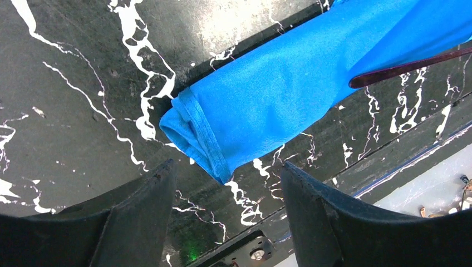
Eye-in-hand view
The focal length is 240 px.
Is the cloth @ [246, 108] positioned to the left or right of the gripper in this frame?
Right
Project the fingertip-to-cloth @ [246, 108] vector onto the approach axis: how long is it?
4.1 cm
